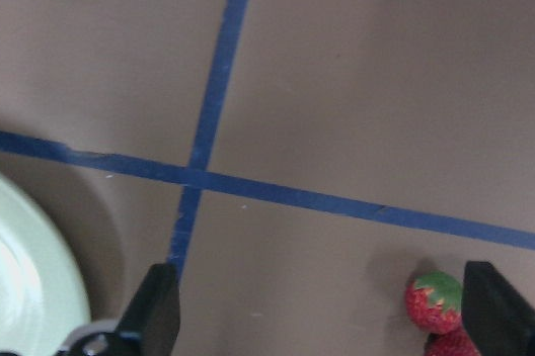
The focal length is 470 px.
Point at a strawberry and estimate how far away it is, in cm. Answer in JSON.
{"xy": [433, 297], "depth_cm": 24.8}
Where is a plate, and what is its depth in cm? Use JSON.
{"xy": [18, 290], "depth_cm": 23.7}
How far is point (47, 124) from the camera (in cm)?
22.3
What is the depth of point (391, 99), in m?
0.235
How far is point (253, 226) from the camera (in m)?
0.249
